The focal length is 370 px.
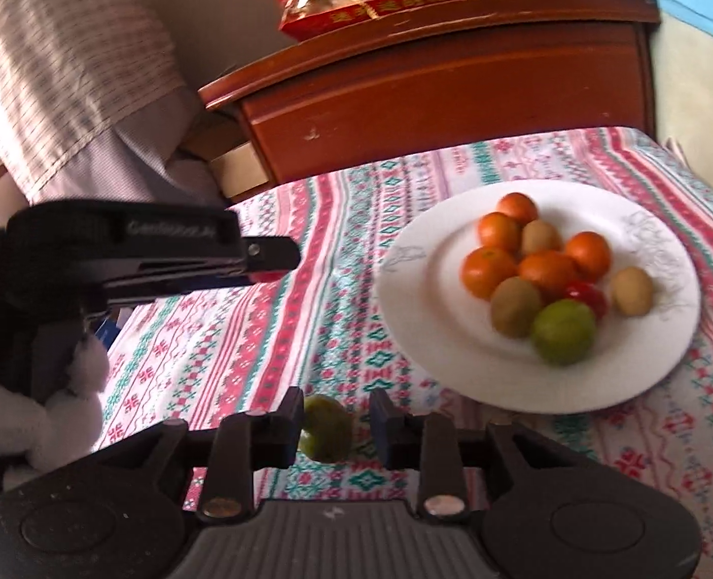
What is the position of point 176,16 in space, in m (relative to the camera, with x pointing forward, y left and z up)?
(0.592, 0.377, 0.603)

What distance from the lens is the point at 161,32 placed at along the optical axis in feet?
1.728

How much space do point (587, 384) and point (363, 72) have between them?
0.323 m

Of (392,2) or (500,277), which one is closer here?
(500,277)

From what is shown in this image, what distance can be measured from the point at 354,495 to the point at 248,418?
0.288 ft

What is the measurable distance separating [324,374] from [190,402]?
97mm

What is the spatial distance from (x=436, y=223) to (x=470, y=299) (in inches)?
3.12

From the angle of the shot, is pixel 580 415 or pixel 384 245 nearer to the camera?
pixel 580 415

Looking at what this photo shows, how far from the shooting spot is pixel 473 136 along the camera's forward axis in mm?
349

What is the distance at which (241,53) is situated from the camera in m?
0.671

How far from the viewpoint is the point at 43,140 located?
399mm

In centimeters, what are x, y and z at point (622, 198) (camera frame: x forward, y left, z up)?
(22.2, -19.7, 6.9)

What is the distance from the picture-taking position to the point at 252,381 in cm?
22.6

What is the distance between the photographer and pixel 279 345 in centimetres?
24.5

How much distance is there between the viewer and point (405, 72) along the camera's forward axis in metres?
0.317

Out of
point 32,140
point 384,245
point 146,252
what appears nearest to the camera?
point 146,252

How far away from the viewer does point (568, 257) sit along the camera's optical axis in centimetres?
18.5

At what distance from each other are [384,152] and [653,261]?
10.96 inches

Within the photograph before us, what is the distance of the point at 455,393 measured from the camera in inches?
6.77

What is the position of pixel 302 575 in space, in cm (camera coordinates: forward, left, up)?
(4.0, 0.7, -3.9)

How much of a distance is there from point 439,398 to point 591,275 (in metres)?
0.111

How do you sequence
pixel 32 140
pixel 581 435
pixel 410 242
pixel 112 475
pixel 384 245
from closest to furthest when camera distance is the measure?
pixel 112 475, pixel 581 435, pixel 410 242, pixel 384 245, pixel 32 140
